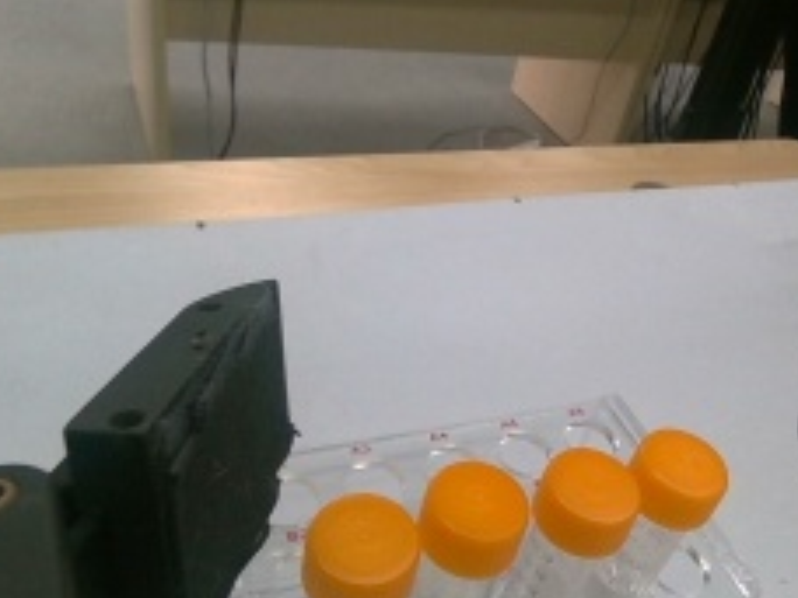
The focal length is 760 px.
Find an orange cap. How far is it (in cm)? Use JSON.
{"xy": [358, 571], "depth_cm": 13.0}
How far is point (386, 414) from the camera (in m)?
0.328
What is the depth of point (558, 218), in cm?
48.9
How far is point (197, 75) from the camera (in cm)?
157.9
